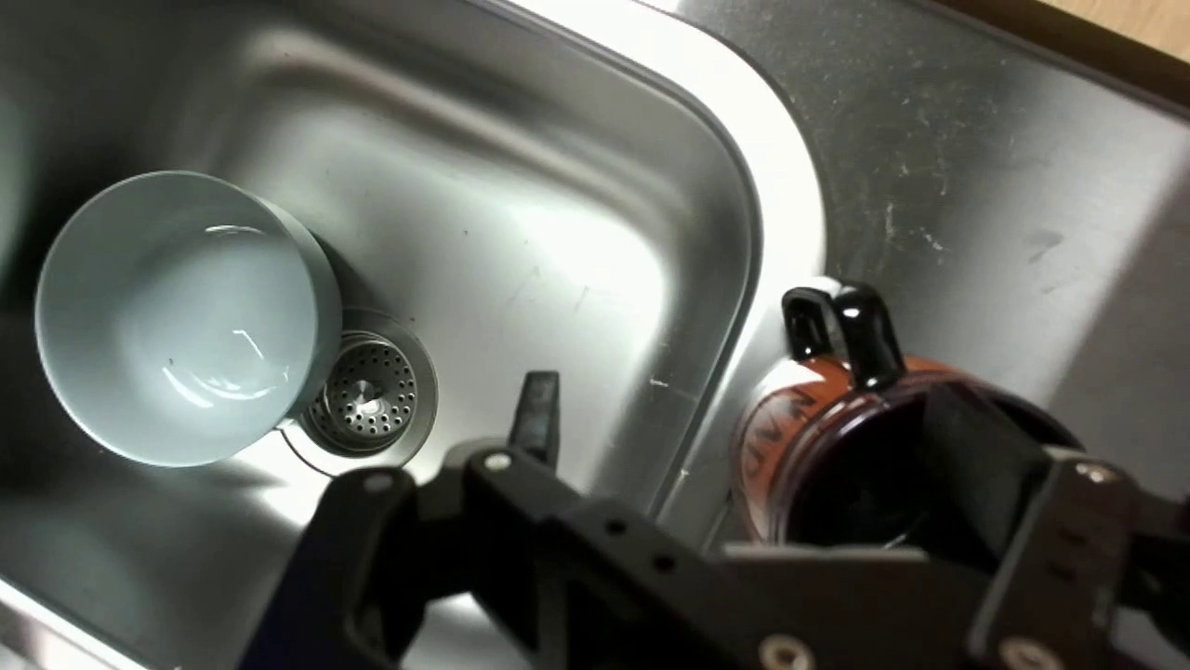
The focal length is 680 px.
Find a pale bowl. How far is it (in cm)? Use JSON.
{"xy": [178, 327], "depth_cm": 47.8}
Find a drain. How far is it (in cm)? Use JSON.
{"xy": [372, 395], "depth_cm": 47.4}
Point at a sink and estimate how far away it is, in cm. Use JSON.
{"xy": [790, 196], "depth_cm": 28.2}
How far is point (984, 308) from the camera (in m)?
0.278
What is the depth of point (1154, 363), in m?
0.271
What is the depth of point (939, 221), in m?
0.279
